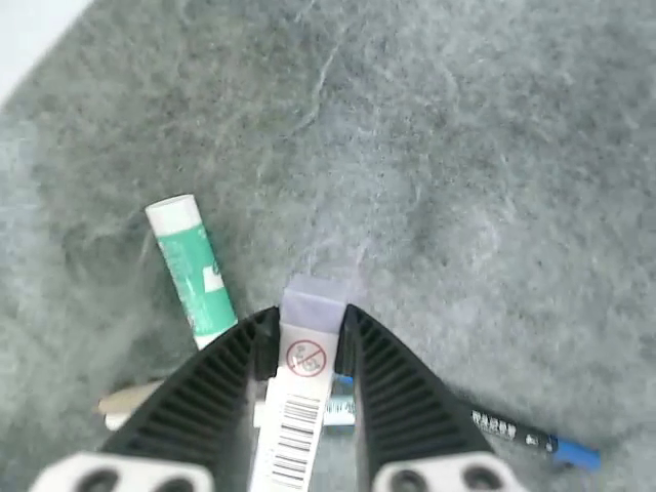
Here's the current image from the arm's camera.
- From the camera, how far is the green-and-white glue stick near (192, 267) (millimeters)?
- Approx. 197 millimeters
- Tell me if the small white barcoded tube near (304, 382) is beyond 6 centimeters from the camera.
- Yes
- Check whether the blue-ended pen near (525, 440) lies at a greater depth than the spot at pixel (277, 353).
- Yes
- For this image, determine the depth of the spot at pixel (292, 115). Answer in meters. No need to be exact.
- Approx. 0.19 meters
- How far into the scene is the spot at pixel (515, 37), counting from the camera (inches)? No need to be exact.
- Approx. 7 inches
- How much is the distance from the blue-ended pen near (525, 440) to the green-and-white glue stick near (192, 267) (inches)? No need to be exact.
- Approx. 7 inches
